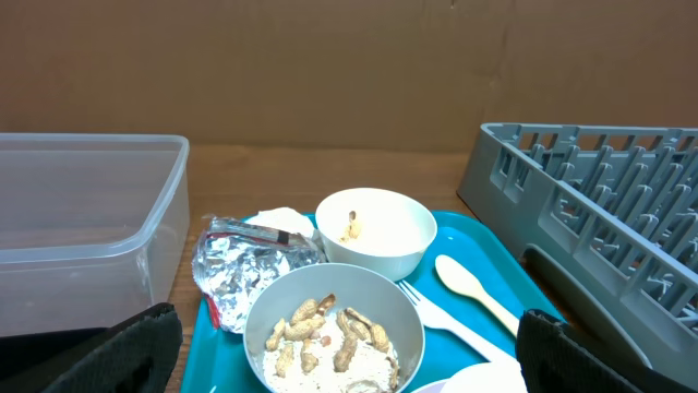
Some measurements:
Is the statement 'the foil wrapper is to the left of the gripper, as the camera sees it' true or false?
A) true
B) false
A
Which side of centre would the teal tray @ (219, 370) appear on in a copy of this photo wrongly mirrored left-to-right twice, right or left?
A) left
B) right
A
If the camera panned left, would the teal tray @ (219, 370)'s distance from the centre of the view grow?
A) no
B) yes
A
